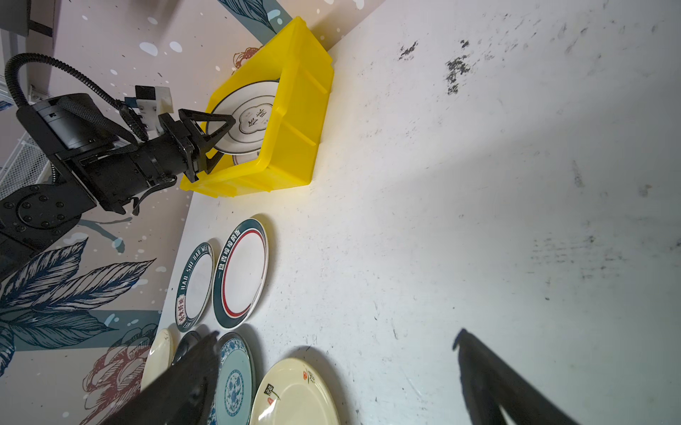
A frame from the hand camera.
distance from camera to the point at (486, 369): 0.075 m.
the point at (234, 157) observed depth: 0.506 m.
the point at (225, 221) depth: 0.563 m.
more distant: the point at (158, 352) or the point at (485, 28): The point at (158, 352).
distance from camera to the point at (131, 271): 0.694 m.
